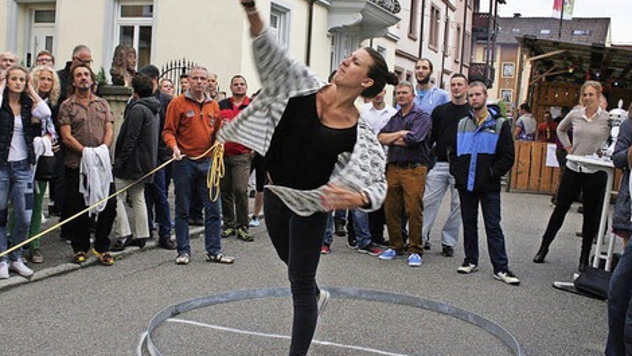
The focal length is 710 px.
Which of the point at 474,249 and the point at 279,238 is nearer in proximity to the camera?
the point at 279,238

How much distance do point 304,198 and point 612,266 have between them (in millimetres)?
5245

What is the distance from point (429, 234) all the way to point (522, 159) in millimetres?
8614

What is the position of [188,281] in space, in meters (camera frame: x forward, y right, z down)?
(7.08, -1.27, 1.04)

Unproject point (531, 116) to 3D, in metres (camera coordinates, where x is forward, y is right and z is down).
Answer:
(20.65, 6.13, -1.77)

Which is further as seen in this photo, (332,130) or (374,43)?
(374,43)

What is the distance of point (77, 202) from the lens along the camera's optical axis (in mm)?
7507

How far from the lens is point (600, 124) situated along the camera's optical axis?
9.37 meters

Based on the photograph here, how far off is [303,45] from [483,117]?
12.1 m

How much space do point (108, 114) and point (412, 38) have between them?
23.7 meters

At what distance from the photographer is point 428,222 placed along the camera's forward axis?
30.5ft

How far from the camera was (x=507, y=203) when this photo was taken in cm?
1581

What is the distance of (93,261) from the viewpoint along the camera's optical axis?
24.9 feet

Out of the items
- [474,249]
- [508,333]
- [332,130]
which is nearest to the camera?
[332,130]

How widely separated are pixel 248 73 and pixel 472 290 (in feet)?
33.9

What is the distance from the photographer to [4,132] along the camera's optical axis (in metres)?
6.59

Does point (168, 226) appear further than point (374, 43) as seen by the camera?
No

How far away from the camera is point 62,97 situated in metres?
8.71

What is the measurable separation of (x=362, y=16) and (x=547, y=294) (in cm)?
1469

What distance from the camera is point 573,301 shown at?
7268mm

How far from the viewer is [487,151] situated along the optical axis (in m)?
7.91

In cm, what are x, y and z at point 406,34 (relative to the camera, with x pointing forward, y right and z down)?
(2933, 371, -590)

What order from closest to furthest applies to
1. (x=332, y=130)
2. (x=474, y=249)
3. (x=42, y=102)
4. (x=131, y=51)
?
(x=332, y=130) → (x=42, y=102) → (x=474, y=249) → (x=131, y=51)
